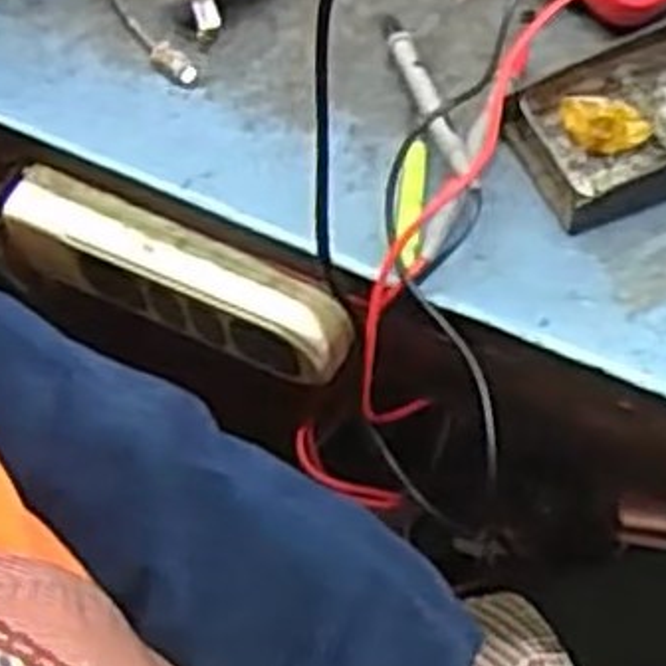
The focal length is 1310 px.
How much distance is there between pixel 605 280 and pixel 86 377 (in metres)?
0.214

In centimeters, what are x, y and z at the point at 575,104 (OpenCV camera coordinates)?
(10.6, -10.0, 57.0)

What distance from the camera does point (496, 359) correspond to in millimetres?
553

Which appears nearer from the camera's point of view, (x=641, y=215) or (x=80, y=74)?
(x=641, y=215)

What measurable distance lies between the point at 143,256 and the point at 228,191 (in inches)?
2.04

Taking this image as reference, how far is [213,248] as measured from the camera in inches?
23.39

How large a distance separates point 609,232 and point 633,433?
87mm

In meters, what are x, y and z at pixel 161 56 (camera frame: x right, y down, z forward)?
(-0.082, -0.133, 0.622)

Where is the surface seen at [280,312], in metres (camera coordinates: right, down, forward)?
(-0.023, -0.009, 0.579)

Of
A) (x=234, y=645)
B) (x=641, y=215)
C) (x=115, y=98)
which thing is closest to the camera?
(x=234, y=645)

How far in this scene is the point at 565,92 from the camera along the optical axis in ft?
1.898

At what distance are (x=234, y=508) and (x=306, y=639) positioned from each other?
53 mm

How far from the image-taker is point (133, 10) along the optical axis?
2.157 ft

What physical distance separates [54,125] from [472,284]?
214mm

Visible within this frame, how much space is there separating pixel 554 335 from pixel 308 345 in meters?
0.113

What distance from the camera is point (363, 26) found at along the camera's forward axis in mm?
640

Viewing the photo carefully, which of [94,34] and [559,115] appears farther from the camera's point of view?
[94,34]

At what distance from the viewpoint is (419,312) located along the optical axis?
0.543 meters

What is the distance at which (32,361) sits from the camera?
479mm

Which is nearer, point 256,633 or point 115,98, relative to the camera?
point 256,633

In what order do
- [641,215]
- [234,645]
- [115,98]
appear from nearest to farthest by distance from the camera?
1. [234,645]
2. [641,215]
3. [115,98]

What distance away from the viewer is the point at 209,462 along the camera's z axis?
487 millimetres

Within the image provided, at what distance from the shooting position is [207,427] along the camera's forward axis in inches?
19.77
